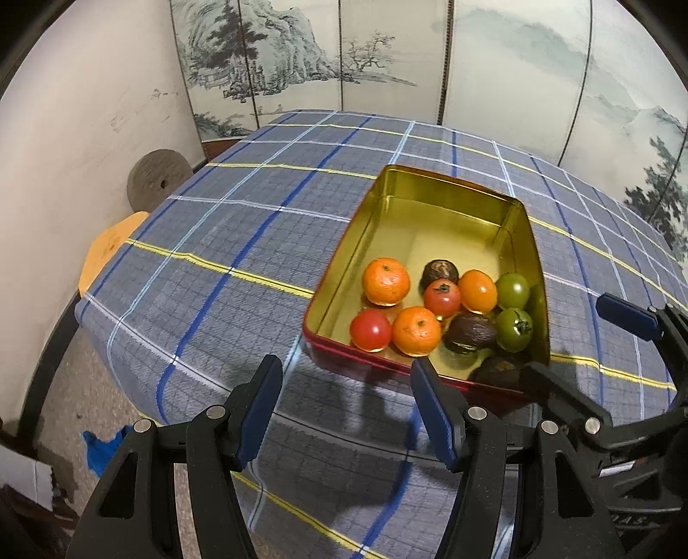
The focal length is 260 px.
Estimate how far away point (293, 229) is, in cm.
29.2
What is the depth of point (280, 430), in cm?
16.6
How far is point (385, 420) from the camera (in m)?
0.170
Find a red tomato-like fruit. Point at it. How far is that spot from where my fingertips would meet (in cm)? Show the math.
Where the fingertips would meet: pixel (344, 359), depth ≈ 13.1 cm
Red tomato-like fruit: pixel (371, 329), depth ≈ 18.6 cm
Forward = object depth - fingertip depth = 18.6 - 13.1 = 5.5 cm
Right of the fingertips ≈ 1.9 cm
Down from the fingertips ≈ -0.8 cm
Distance = sqrt(forward^2 + right^2 + down^2) = sqrt(5.5^2 + 1.9^2 + (-0.8)^2) = 5.9 cm
